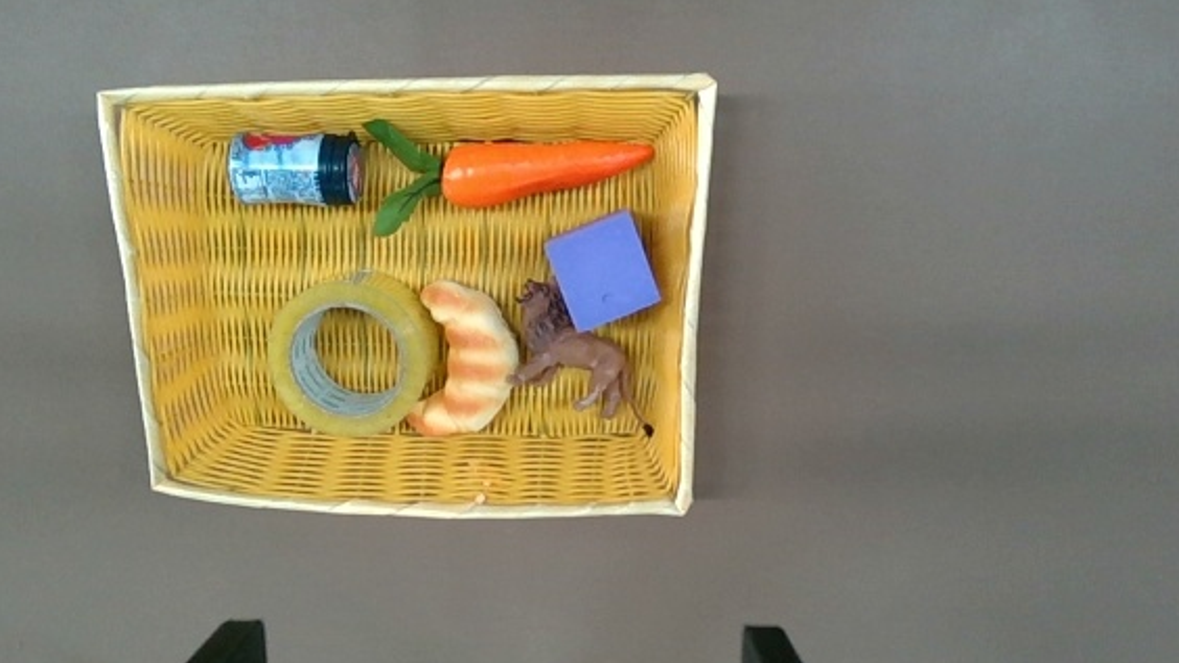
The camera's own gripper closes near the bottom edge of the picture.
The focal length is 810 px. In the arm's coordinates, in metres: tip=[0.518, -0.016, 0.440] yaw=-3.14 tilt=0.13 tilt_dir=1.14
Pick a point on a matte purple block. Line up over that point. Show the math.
Matte purple block: pixel (598, 262)
Where the gripper would land: (574, 308)
Offset right in the picture ≈ 0.016 m
Offset up in the picture ≈ 0.030 m
Picture right, in the arm's axes = (cos(yaw), sin(yaw)) = (cos(-3.14), sin(-3.14)) = (-1.000, -0.002)
Picture up, in the arm's axes = (-sin(yaw), cos(yaw)) = (0.002, -1.000)
Move = offset right * picture right + offset up * picture up = 0.016 * (-1.000, -0.002) + 0.030 * (0.002, -1.000) = (-0.016, -0.030) m
Target = tip + move = (0.518, -0.016) + (-0.016, -0.030) = (0.502, -0.046) m
Length of the move = sqrt((-0.016)^2 + (-0.030)^2) = 0.034 m
Lined up to begin with (within 0.02 m)? 0.034 >= 0.02, so no
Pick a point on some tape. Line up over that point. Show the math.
Tape: pixel (339, 410)
Where the gripper would land: (574, 308)
Offset right in the picture ≈ -0.169 m
Offset up in the picture ≈ -0.078 m
Picture right, in the arm's axes = (cos(yaw), sin(yaw)) = (cos(-3.14), sin(-3.14)) = (-1.000, -0.002)
Picture up, in the arm's axes = (-sin(yaw), cos(yaw)) = (0.002, -1.000)
Move = offset right * picture right + offset up * picture up = -0.169 * (-1.000, -0.002) + (-0.078) * (0.002, -1.000) = (0.169, 0.078) m
Target = tip + move = (0.518, -0.016) + (0.169, 0.078) = (0.687, 0.062) m
Length of the move = sqrt(0.169^2 + 0.078^2) = 0.186 m
Lined up to begin with (within 0.02 m)? 0.186 >= 0.02, so no
